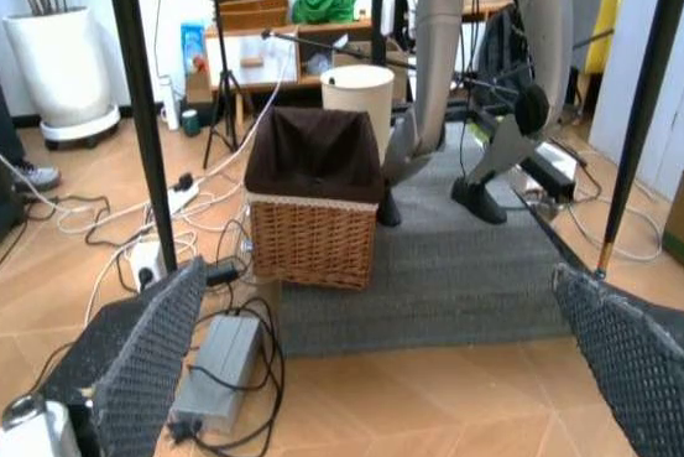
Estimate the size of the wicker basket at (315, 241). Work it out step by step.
Real size ~ 29.3 cm
Opposite edges: (252, 236), (372, 247)
Size in the image = sqrt((372 - 252)**2 + (247 - 236)**2) = 121 px
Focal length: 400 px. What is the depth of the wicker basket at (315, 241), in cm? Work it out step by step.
Distance = focal length * real size / size in the image = 400 * 29.3 / 121 = 96.9 cm
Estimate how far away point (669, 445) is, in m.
0.09
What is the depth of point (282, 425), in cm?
90.8
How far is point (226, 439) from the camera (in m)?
0.88
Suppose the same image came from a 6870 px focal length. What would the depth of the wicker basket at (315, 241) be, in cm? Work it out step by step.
Distance = focal length * real size / size in the image = 6870 * 29.3 / 121 = 1663.6 cm
